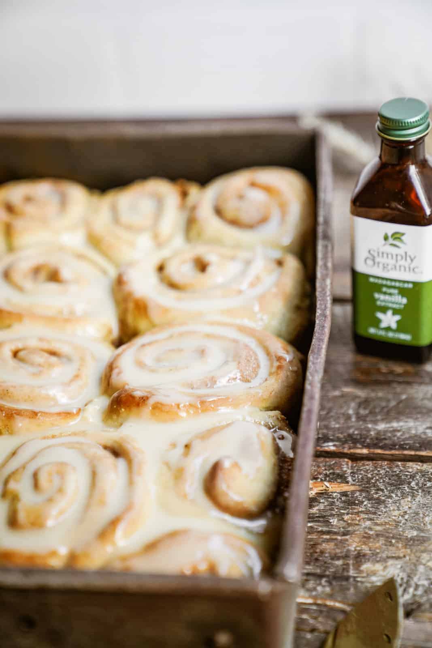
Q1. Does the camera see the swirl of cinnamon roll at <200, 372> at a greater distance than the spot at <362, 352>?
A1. no

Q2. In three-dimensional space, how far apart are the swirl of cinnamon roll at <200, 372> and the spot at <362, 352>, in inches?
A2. Around 5 inches, point to point.

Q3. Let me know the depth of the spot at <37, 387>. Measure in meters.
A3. Maybe 0.48 meters.

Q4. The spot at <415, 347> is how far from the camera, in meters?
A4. I'd estimate 0.54 meters.

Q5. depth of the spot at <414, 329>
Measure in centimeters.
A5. 53 centimeters from the camera.

